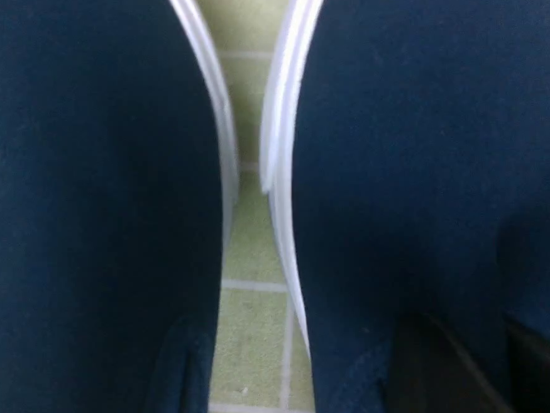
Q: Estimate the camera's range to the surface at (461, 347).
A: 0.100 m
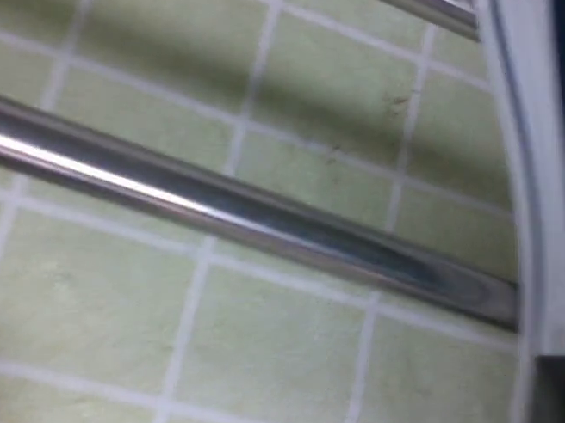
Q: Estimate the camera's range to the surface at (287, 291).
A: 0.210 m
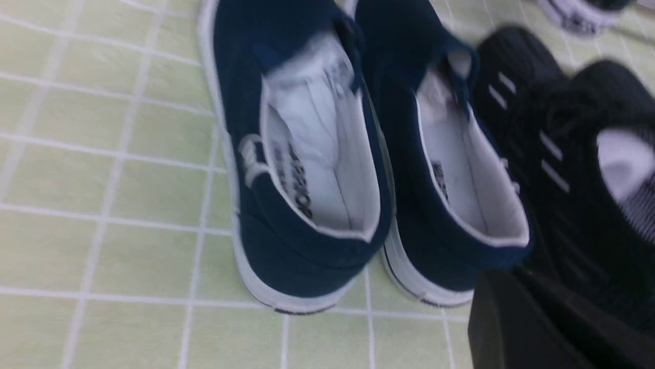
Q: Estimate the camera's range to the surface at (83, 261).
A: 0.225 m
